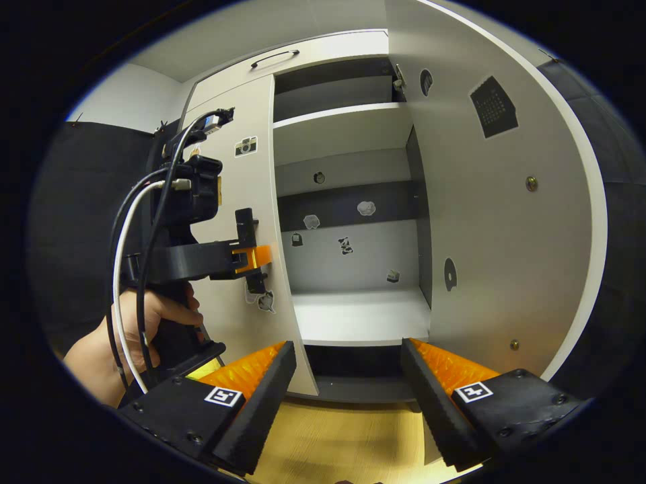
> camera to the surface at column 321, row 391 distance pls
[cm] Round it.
39cm.
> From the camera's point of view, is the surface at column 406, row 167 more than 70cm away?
No.
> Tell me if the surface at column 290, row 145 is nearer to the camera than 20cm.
No.
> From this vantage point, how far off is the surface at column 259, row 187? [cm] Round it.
34cm.
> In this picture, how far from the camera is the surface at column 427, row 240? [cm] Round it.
41cm.
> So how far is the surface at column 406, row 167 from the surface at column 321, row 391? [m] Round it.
0.70m.
